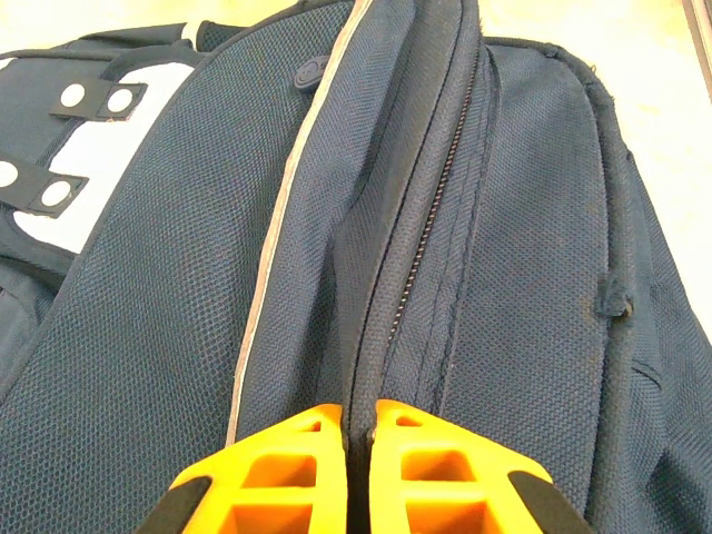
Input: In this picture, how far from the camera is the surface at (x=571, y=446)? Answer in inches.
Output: 4.0 inches from the camera.
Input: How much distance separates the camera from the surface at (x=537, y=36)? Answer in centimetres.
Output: The depth is 35.6 centimetres.
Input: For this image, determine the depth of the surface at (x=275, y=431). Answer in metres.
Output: It's about 0.078 metres away.
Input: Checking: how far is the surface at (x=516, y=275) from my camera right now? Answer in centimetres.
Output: The camera is 12.8 centimetres from the surface at (x=516, y=275).
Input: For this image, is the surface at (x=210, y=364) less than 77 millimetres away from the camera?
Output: No
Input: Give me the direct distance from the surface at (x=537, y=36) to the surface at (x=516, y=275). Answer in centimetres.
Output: Around 31.6 centimetres, point to point.
